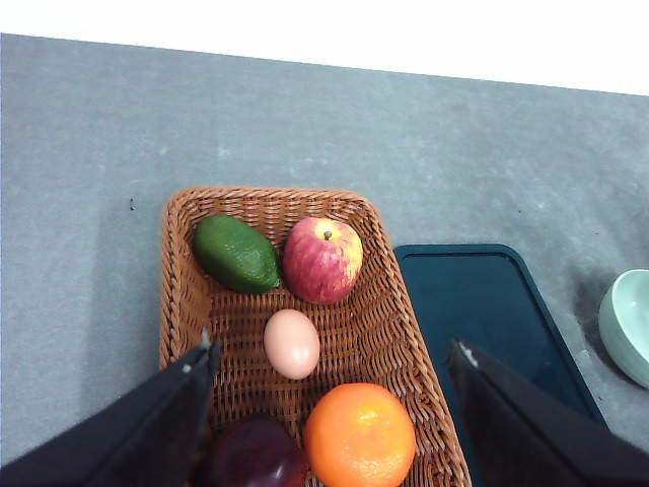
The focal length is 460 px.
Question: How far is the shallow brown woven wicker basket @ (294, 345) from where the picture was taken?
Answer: 35.7 centimeters

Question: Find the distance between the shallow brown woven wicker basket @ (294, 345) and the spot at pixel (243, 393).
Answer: 5.7 centimeters

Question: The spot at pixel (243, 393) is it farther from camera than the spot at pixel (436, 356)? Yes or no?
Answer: no

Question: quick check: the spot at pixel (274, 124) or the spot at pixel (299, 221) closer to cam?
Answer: the spot at pixel (299, 221)

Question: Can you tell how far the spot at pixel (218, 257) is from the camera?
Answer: 38.4 centimeters

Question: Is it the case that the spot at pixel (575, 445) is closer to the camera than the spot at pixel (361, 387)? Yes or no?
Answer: yes

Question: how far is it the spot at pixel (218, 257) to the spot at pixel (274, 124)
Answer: 26.4 centimeters

